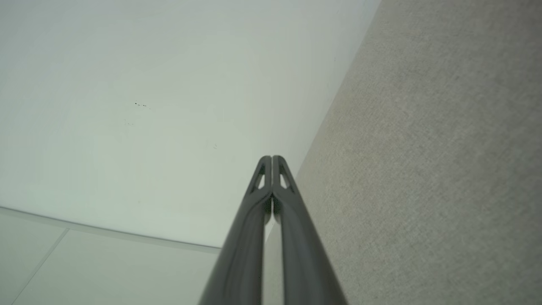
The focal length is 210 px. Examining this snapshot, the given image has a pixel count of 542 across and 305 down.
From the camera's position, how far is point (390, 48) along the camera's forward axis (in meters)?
0.26

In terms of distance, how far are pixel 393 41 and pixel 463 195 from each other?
8.05 inches

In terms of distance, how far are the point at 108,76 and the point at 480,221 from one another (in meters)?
0.81

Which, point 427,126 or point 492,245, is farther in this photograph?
point 427,126

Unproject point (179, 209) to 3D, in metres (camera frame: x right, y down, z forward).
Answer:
(-0.392, 0.262, 0.893)

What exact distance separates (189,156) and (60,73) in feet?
1.45

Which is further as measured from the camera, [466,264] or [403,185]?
[403,185]

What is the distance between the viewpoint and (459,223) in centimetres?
14.0

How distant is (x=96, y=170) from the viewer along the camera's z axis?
2.554ft

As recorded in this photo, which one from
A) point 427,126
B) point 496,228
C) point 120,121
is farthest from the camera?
point 120,121

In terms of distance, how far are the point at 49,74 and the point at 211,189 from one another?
622 millimetres

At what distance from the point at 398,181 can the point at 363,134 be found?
0.09 metres

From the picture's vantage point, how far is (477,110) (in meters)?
0.14

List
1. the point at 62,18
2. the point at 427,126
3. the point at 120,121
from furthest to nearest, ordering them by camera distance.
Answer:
the point at 120,121 > the point at 62,18 > the point at 427,126

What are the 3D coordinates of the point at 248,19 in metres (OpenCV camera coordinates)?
(-0.053, -0.321, 0.510)

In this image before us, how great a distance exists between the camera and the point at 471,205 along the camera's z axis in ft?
0.44

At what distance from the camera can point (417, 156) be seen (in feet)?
0.60

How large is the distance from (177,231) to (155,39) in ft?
2.71

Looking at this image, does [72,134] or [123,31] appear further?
[72,134]

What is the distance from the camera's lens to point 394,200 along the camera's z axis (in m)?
0.20

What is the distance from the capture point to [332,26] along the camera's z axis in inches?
20.20

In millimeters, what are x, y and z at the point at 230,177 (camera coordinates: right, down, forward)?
(-149, 108, 791)

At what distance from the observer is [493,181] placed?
126 millimetres
